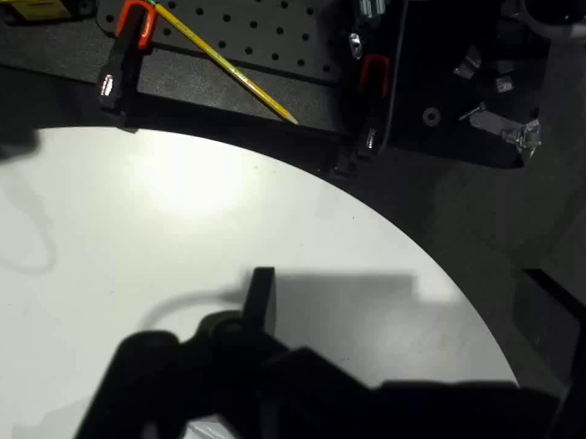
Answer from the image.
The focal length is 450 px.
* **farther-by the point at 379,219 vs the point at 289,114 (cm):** 8.5
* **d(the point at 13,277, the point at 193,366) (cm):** 42.6
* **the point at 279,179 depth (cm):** 48.1
